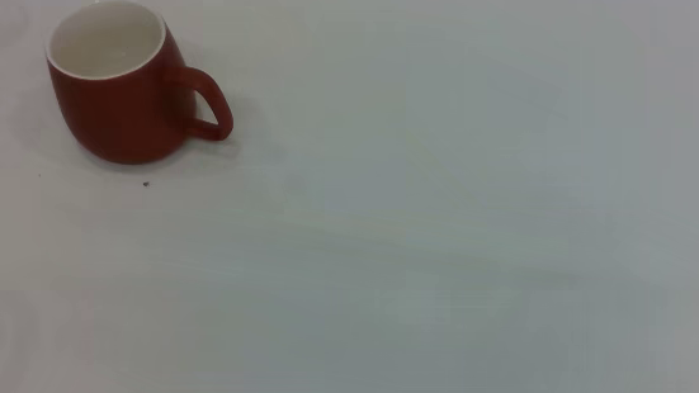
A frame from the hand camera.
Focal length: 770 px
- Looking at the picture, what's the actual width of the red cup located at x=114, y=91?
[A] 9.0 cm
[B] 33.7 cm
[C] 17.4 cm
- [A]
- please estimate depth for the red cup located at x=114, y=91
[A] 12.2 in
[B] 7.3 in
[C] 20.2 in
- [C]
